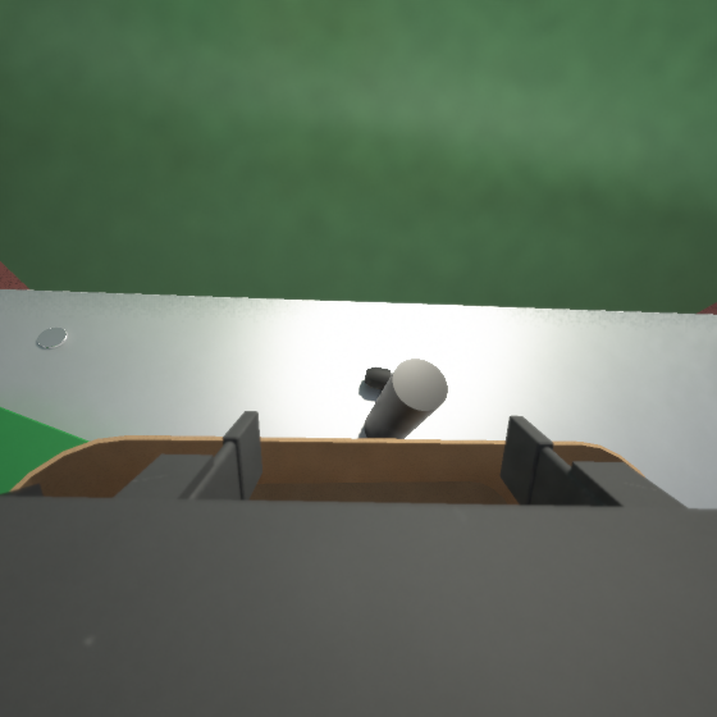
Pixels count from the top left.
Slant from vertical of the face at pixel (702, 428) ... 90 deg
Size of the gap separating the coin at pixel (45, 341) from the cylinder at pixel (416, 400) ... 25.7 cm
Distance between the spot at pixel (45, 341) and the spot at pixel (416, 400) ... 29.9 cm
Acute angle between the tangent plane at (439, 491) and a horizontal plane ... 0 deg
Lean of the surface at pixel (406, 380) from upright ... 90 deg
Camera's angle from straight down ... 32 deg
